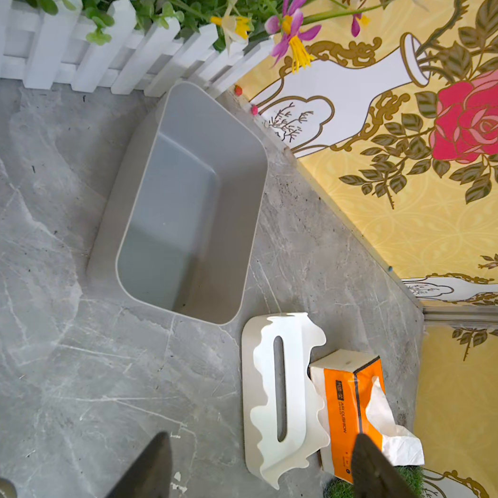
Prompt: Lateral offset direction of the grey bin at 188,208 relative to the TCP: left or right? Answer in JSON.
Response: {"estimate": "left"}

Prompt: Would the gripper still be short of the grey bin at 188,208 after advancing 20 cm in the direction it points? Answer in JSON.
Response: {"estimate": true}

